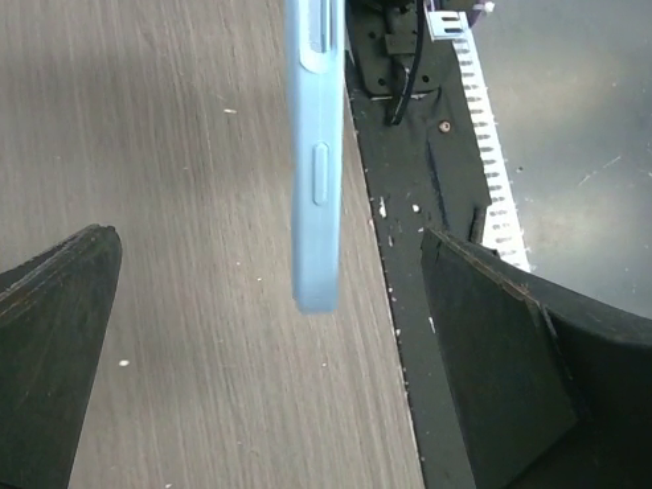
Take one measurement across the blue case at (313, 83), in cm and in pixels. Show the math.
True size ≈ 1.3 cm
Edge pixels: (288, 84), (343, 83)
Size in the image = sqrt((343 - 288)^2 + (84 - 83)^2) = 55 px
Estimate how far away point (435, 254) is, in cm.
13.7
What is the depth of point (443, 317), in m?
0.13
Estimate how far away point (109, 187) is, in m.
0.35
